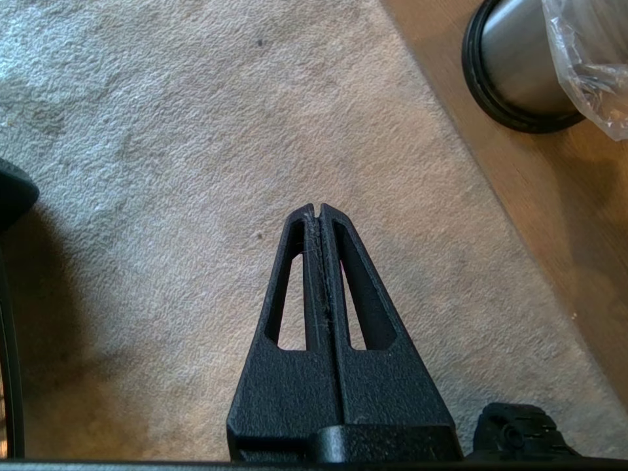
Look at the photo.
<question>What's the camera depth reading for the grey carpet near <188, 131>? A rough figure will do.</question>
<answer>Close to 62 centimetres.</answer>
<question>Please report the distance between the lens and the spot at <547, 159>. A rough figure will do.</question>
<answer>About 68 centimetres from the camera.</answer>
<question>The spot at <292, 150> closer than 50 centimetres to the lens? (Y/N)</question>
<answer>N</answer>
